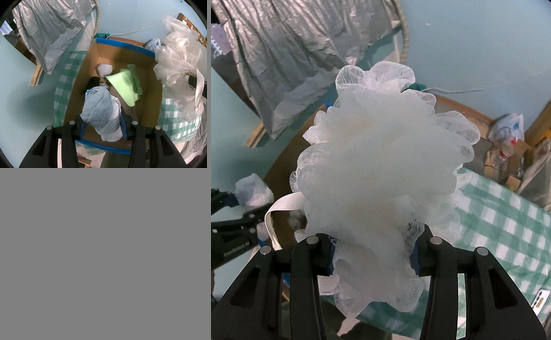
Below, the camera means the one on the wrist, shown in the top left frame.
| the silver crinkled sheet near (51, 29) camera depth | 0.261 m |
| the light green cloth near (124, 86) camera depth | 0.219 m |
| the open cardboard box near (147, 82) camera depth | 0.265 m |
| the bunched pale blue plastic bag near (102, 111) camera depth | 0.078 m |
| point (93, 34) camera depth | 0.977 m |
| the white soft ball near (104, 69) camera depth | 0.252 m |
